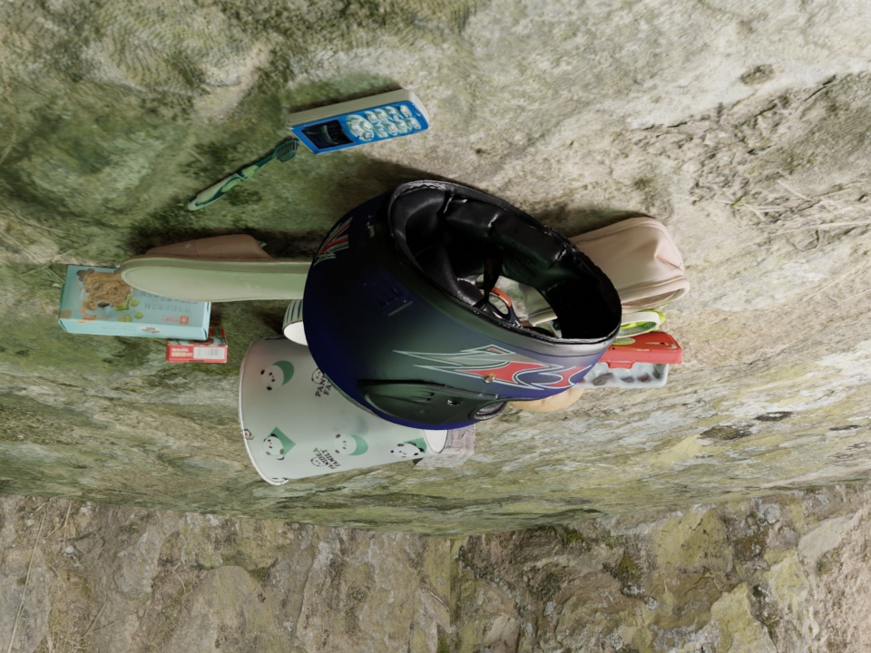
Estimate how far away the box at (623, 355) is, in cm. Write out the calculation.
Edges: (578, 384), (681, 348)
Real size parallel to the image plane ≈ 17.0 cm
Size in the image = √((681 − 578)² + (384 − 348)²) = 109 px
Focal length ≈ 830 px
Distance from the camera = focal length × real size / size in the image = 830 × 17.0 / 109 = 129.4 cm
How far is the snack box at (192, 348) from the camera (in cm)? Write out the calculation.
Edges: (166, 344), (228, 346)
Real size parallel to the image plane ≈ 8.6 cm
Size in the image = √((228 − 166)² + (346 − 344)²) = 62 px
Distance from the camera = focal length × real size / size in the image = 830 × 8.6 / 62 = 115.1 cm
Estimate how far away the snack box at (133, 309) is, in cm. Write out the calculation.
Edges: (60, 298), (211, 309)
Real size parallel to the image plane ≈ 19.3 cm
Size in the image = √((211 − 60)² + (309 − 298)²) = 151 px
Distance from the camera = focal length × real size / size in the image = 830 × 19.3 / 151 = 106.1 cm
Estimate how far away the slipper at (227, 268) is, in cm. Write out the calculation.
Edges: (119, 271), (310, 265)
Real size parallel to the image plane ≈ 22.9 cm
Size in the image = √((310 − 119)² + (271 − 265)²) = 191 px
Distance from the camera = focal length × real size / size in the image = 830 × 22.9 / 191 = 99.5 cm
